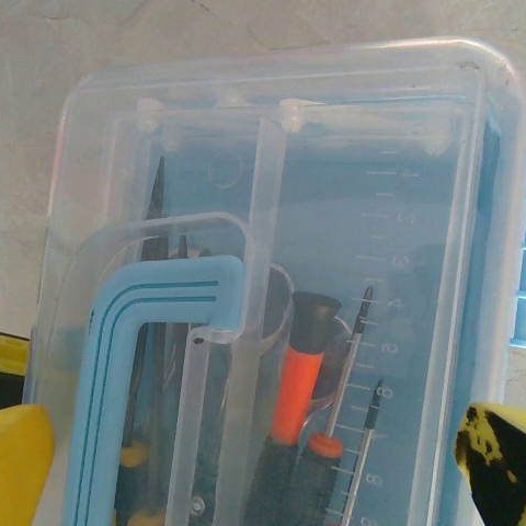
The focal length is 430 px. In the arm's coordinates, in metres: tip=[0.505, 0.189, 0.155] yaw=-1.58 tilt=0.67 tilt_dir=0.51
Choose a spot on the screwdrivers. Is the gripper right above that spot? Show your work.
Screwdrivers: at (299, 384)
Going straight down, the gripper lands at: (310, 391)
Offset right in the picture ≈ -0.004 m
Offset up in the picture ≈ 0.002 m
Picture right, in the arm's axes = (cos(yaw), sin(yaw)) = (cos(-1.58), sin(-1.58)) = (-0.009, -1.000)
Picture up, in the arm's axes = (-sin(yaw), cos(yaw)) = (1.000, -0.009)
Move = offset right × picture right + offset up × picture up = -0.004 × (-0.009, -1.000) + 0.002 × (1.000, -0.009) = (0.002, 0.004) m
Target = tip + move = (0.505, 0.189) + (0.002, 0.004) = (0.507, 0.193) m
Distance to move = √(0.002² + 0.004²) = 0.004 m
Lined up (within 0.02 m)? 0.004 < 0.02, so yes
